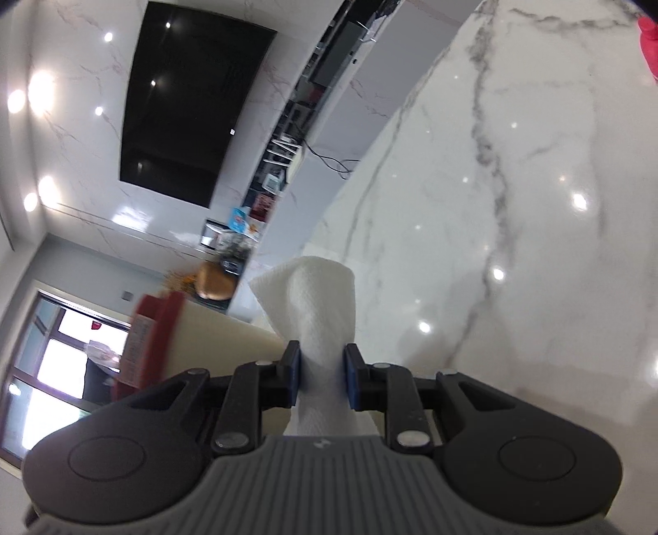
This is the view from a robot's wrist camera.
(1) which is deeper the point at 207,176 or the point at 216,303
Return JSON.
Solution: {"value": "point at 216,303"}
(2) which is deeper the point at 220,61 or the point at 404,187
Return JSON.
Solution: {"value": "point at 220,61"}
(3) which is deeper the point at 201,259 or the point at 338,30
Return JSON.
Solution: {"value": "point at 201,259"}
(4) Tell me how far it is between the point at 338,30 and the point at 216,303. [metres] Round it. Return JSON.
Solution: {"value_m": 2.36}
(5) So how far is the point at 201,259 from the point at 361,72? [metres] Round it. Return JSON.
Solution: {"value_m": 1.99}
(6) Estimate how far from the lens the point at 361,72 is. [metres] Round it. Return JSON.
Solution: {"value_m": 1.12}
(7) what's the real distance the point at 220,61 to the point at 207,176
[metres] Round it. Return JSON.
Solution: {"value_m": 0.73}
